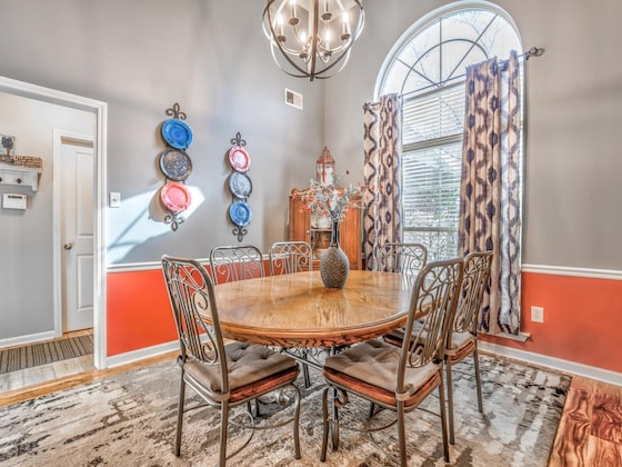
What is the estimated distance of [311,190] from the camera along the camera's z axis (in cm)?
204

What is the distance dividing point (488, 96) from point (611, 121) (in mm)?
858

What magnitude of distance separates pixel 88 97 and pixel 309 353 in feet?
8.55

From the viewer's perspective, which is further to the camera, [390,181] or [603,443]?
[390,181]

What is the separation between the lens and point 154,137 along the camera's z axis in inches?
108

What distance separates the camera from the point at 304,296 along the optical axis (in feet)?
5.60

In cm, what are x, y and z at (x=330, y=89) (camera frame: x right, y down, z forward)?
(26, -192, 421)

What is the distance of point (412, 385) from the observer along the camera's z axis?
4.31 feet

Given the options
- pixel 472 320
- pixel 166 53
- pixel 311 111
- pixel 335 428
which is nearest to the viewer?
pixel 335 428

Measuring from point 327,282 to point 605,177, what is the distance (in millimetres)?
2173

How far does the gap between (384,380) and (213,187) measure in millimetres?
2481

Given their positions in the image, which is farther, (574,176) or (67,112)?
(67,112)

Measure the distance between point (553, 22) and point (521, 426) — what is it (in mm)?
2917

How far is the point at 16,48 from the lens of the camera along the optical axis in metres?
2.10

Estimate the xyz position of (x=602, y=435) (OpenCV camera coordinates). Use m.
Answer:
(1.55, 1.08, 1.71)

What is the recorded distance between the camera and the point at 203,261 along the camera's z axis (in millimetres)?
3069

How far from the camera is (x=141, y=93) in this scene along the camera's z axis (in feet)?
8.78

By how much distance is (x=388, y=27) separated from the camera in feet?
11.8

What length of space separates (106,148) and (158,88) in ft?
2.41

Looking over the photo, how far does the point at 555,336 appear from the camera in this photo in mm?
2525

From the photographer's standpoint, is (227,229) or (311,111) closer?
(227,229)

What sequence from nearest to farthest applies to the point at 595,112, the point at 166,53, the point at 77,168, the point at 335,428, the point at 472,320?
the point at 335,428 → the point at 472,320 → the point at 595,112 → the point at 166,53 → the point at 77,168

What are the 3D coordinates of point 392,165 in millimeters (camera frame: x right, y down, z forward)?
(875, -735, 3406)
